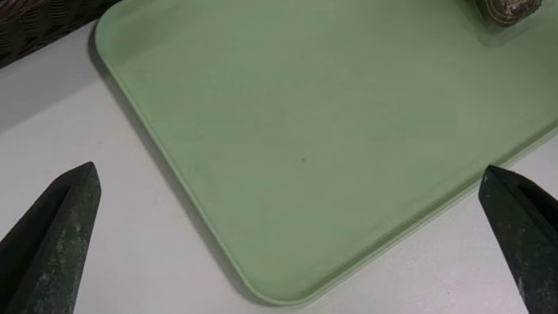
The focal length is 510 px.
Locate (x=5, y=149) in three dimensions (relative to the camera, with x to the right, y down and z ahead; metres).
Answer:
(-0.202, -0.006, 0.367)

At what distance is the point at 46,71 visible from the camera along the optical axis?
1.286ft

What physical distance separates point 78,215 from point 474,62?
390 mm

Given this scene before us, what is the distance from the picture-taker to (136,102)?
387mm

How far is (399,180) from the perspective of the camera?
387 millimetres

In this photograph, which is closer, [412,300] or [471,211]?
[412,300]

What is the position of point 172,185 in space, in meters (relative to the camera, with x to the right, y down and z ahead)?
(-0.078, 0.021, 0.370)

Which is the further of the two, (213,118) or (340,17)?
(340,17)

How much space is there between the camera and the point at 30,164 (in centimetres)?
36.5

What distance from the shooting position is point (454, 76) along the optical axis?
0.423m

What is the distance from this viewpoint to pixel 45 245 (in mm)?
90

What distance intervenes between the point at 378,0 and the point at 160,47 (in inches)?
7.25

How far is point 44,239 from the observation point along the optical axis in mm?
91

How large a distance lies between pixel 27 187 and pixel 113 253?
0.263ft

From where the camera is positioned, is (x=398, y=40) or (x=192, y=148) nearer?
(x=192, y=148)

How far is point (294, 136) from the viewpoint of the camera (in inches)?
15.39

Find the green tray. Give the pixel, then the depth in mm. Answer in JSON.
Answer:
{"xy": [318, 108], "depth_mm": 401}

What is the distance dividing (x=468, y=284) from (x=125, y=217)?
0.250 metres
